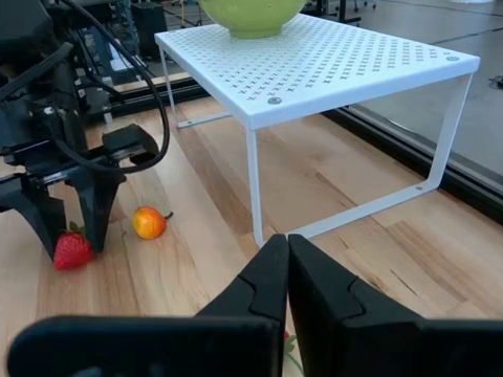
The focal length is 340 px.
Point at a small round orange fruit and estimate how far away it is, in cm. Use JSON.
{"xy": [148, 220], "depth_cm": 32.6}
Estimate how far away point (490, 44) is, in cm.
378.6
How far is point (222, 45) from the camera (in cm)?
38.2
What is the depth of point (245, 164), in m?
0.435
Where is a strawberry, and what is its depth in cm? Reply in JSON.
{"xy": [73, 254], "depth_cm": 30.1}
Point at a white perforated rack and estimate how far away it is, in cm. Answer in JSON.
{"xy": [288, 76], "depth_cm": 28.0}
